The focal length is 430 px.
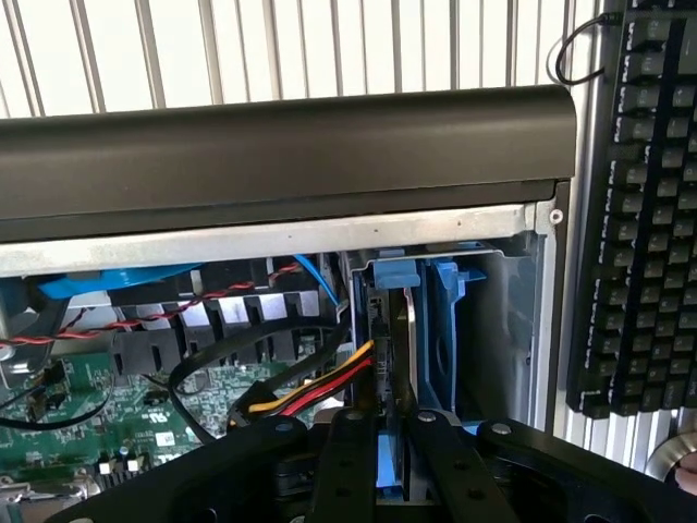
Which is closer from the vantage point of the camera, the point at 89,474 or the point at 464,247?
the point at 464,247

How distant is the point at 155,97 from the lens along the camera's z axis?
0.288m

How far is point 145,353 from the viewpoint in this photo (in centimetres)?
23.0

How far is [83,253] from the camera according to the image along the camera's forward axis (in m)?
0.139

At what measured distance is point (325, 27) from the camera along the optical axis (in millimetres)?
285

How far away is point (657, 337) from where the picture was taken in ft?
1.058

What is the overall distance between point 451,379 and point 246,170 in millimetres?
138

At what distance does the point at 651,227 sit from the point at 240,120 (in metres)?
0.295

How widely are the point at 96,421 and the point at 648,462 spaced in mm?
477

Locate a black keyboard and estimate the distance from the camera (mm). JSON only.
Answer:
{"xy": [643, 218], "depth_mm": 296}

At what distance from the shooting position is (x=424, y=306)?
20.8cm

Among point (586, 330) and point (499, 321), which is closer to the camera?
point (499, 321)

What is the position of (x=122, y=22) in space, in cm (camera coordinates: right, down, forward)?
(-14.7, -15.9, 27.6)

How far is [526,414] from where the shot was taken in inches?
7.05

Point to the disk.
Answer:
[391,482]

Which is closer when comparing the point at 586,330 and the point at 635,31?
the point at 635,31

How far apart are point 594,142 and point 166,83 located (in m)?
0.305

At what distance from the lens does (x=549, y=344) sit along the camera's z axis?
15.9 centimetres

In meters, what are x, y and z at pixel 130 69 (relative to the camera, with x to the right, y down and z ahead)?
(-0.146, -0.132, 0.283)
